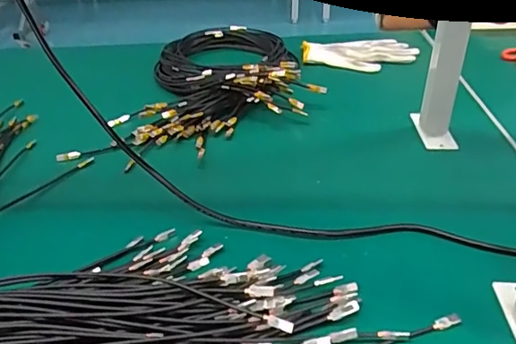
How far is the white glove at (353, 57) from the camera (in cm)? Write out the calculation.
Opposite edges: (301, 57), (419, 54)
Actual size ≈ 21.2 cm
Size in the image = √((419 - 301)² + (57 - 54)²) = 118 px
Focal length ≈ 510 px
Distance from the camera = focal length × actual size / size in the image = 510 × 21.2 / 118 = 91.6 cm
